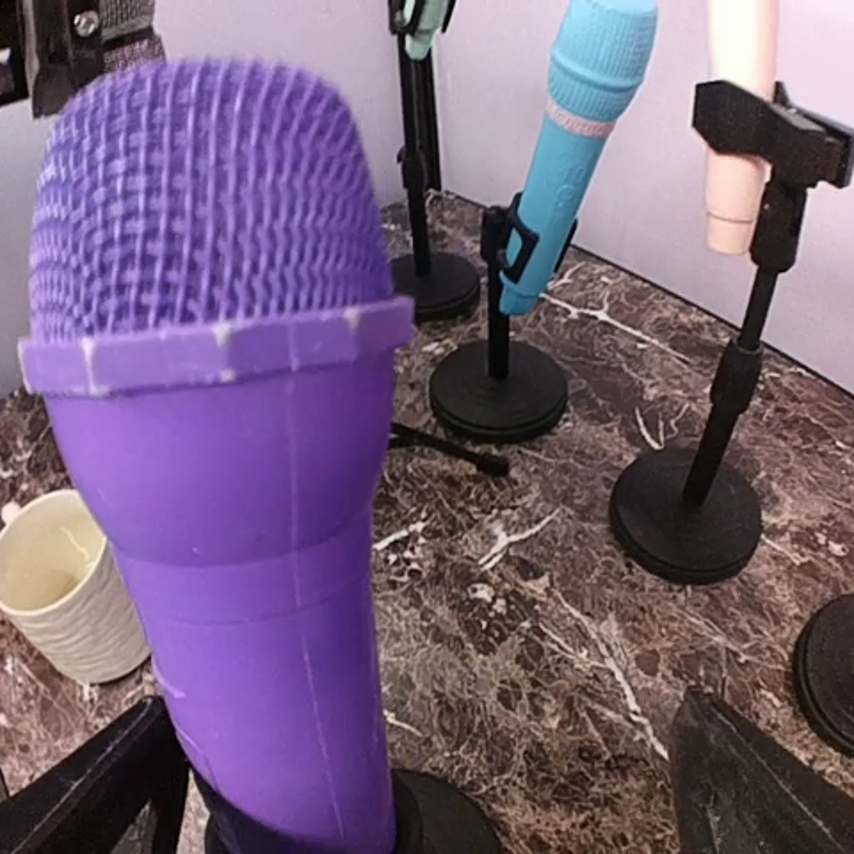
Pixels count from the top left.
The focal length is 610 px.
**Question:** Which side edge of the image, right or left, would the purple microphone located at (219,321) reach first if pushed sideways along the shortest route out?
**Answer:** left

**Question:** Which side edge of the image is the purple microphone located at (219,321) not close to, left or right?
**Answer:** right

